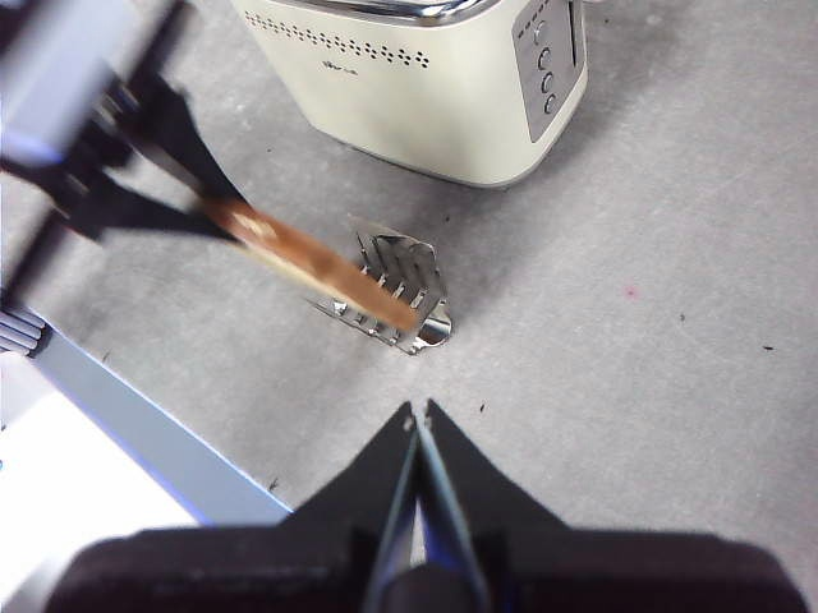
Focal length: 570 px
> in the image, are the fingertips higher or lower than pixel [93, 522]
higher
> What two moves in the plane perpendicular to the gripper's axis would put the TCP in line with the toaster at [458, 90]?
2.4 cm right, 6.7 cm up
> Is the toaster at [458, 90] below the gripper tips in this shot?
no
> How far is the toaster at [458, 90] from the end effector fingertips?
29.5 cm
